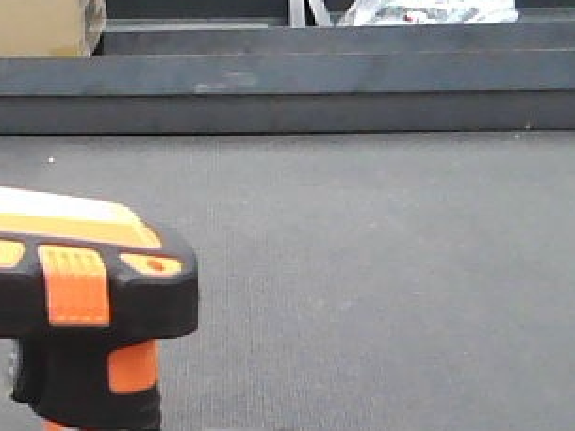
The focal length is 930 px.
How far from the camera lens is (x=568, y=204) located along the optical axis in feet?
2.501

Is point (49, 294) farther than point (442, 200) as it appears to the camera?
No

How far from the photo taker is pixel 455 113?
0.917m

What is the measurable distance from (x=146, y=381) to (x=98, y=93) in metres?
0.595

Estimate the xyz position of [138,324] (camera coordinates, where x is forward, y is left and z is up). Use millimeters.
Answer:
(306, 49, -37)

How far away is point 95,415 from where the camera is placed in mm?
332

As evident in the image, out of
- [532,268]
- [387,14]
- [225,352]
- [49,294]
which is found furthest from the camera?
[387,14]

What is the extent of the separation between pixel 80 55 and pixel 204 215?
295mm

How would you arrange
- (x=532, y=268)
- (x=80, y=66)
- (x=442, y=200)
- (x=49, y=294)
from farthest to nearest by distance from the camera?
(x=80, y=66)
(x=442, y=200)
(x=532, y=268)
(x=49, y=294)

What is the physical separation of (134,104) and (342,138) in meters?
0.203

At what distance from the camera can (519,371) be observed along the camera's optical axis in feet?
1.781

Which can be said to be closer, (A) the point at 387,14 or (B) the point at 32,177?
(B) the point at 32,177

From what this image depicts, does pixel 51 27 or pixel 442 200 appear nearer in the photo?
pixel 442 200

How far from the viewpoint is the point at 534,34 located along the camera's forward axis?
43.88 inches

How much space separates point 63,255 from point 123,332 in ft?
0.113

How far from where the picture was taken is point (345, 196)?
776 millimetres

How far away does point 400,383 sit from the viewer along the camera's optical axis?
1.735 feet

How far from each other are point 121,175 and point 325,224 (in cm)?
19.8

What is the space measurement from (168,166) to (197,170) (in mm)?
28

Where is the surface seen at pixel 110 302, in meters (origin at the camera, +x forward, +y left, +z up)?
(0.298, 0.057, -0.028)

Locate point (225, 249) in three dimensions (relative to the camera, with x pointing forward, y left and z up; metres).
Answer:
(0.683, 0.045, -0.025)

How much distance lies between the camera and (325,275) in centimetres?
64.6

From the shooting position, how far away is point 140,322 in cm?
30.6
